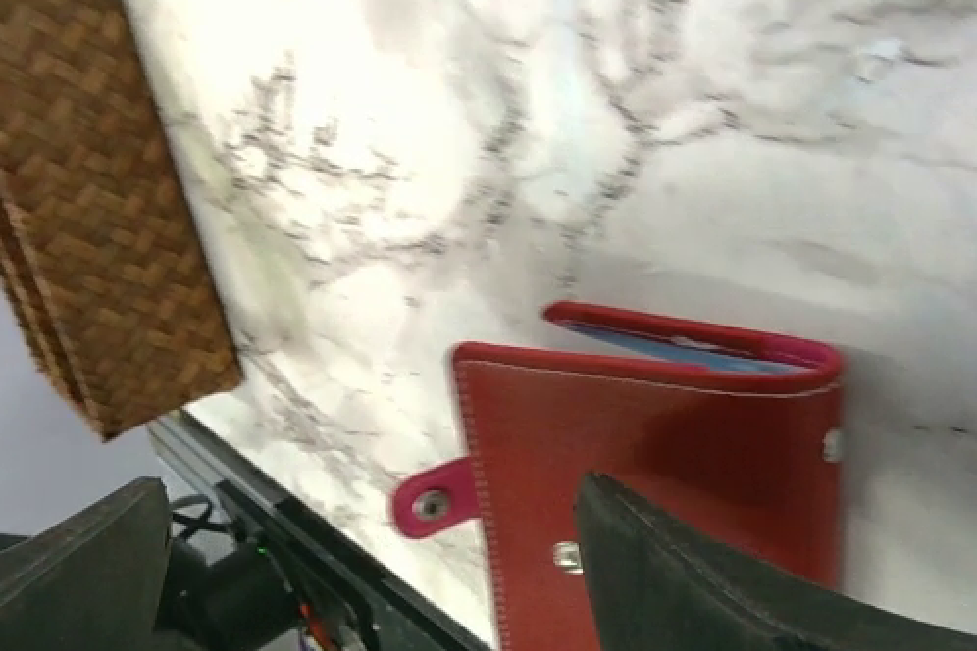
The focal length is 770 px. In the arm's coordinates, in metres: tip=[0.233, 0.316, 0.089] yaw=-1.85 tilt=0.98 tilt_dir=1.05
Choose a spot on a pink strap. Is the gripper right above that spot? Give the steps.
Pink strap: at (432, 502)
Going straight down, the gripper lands at: (522, 415)
Error right in the image ≈ -0.026 m
Error up in the image ≈ -0.049 m
Image right, in the arm's axes = (cos(yaw), sin(yaw)) = (cos(-1.85), sin(-1.85)) = (-0.276, -0.961)
Image up, in the arm's axes = (-sin(yaw), cos(yaw)) = (0.961, -0.276)
Move = error right × image right + error up × image up = -0.026 × (-0.276, -0.961) + (-0.049) × (0.961, -0.276) = (-0.040, 0.039) m
New position = tip + move = (0.233, 0.316) + (-0.040, 0.039) = (0.193, 0.355) m
Distance to move = √((-0.040)² + 0.039²) = 0.056 m
Lined up (within 0.02 m)? 0.056 ≥ 0.02, so no
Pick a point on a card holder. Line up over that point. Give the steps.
Card holder: at (717, 420)
Going straight down, the gripper lands at: (522, 415)
Error right in the image ≈ 0.035 m
Error up in the image ≈ 0.015 m
Image right, in the arm's axes = (cos(yaw), sin(yaw)) = (cos(-1.85), sin(-1.85)) = (-0.276, -0.961)
Image up, in the arm's axes = (-sin(yaw), cos(yaw)) = (0.961, -0.276)
Move = error right × image right + error up × image up = 0.035 × (-0.276, -0.961) + 0.015 × (0.961, -0.276) = (0.005, -0.038) m
New position = tip + move = (0.233, 0.316) + (0.005, -0.038) = (0.238, 0.278) m
Distance to move = √(0.005² + (-0.038)²) = 0.038 m
Lined up to begin with (within 0.02 m)? 0.038 ≥ 0.02, so no
